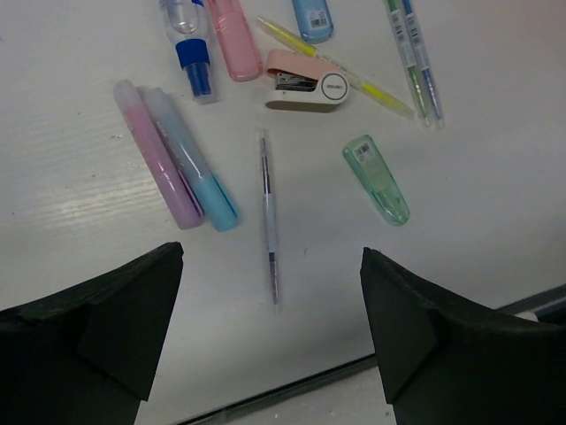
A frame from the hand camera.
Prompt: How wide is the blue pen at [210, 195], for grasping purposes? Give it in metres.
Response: 0.021 m

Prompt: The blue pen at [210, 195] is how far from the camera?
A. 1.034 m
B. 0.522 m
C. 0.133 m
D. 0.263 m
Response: D

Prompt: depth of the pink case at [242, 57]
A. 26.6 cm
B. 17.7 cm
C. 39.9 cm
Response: A

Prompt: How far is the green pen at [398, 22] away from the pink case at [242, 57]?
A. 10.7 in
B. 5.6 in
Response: B

